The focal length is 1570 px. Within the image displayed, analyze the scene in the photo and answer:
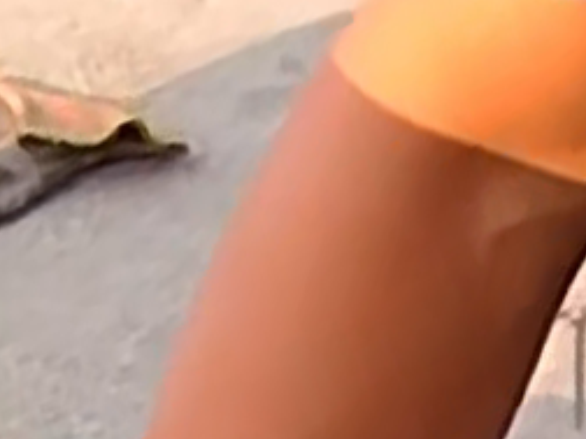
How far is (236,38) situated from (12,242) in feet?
0.80

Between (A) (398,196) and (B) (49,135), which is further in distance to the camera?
(B) (49,135)

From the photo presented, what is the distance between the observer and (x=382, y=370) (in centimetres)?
40.2

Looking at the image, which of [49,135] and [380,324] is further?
[49,135]

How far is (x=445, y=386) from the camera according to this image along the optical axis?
41.1cm

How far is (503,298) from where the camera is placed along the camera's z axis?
1.352 ft

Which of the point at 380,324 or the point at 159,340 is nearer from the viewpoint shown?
the point at 380,324

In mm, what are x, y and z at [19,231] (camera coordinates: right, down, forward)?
(-152, 7, 865)

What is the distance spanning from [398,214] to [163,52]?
0.64 meters

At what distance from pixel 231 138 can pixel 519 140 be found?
0.56m

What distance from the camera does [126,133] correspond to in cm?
90.5

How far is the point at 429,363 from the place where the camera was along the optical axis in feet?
1.33

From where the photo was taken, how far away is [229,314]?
15.72 inches

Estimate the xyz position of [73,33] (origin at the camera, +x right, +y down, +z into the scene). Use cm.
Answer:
(-14.4, -12.2, 102.0)

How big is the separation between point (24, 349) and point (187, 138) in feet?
0.62

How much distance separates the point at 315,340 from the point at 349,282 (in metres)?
0.02

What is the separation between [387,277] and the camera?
15.53 inches

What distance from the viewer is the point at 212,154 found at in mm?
928

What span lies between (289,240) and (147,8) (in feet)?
2.23

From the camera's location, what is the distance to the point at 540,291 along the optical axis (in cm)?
41.8

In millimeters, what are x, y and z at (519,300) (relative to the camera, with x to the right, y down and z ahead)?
(59, 21, 415)
